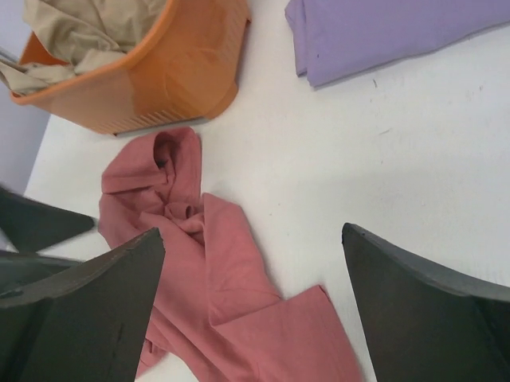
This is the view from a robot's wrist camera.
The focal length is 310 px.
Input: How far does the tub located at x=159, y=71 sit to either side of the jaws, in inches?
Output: left: 4.4 in
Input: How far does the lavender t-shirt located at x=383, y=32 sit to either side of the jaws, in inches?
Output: right: 6.1 in
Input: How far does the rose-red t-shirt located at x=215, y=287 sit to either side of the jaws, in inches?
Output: left: 1.7 in
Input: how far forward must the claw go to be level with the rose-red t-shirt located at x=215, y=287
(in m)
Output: roughly 0.066 m
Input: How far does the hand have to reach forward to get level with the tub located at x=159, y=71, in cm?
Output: roughly 27.1 cm
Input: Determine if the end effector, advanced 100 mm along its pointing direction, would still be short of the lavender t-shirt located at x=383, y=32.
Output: yep
